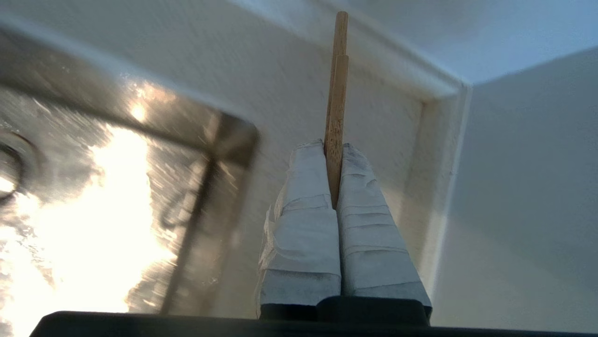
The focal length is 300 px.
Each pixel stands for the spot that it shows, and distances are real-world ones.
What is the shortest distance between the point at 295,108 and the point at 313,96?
0.024 m

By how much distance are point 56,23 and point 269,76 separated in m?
0.173

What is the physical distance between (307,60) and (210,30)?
0.095 meters

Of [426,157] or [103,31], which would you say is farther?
[426,157]

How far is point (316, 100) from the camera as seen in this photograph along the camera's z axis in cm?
30.5

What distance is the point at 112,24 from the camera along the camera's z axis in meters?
0.242

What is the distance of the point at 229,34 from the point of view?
274 mm

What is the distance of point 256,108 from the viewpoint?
283mm

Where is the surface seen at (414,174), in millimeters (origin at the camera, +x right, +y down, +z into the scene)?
(127, 7, 337)

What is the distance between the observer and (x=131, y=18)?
24.6cm

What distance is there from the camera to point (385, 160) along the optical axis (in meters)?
0.329

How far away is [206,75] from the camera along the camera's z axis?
0.878 ft

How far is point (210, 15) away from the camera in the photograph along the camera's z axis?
0.880ft

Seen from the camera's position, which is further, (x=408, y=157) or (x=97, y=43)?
(x=408, y=157)

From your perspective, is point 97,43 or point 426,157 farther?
point 426,157

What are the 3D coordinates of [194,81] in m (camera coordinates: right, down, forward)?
(-0.093, -0.076, 0.264)

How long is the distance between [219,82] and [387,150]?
0.187 m

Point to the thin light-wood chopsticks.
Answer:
(337,93)
